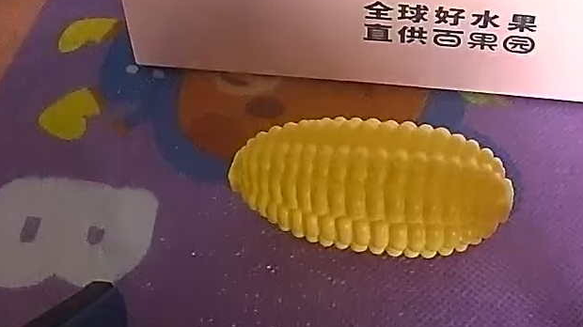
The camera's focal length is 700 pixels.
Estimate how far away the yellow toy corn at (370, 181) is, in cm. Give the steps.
Physical span ≈ 3.0 cm
Edge pixels: (365, 252), (376, 118)
Span in pixels = √((376 − 365)² + (252 − 118)²) = 134 px
Depth = focal length × physical span / span in pixels = 700 × 3.0 / 134 = 15.7 cm
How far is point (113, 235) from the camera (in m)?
0.167
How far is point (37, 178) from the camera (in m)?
0.181
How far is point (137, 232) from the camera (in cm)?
16.8
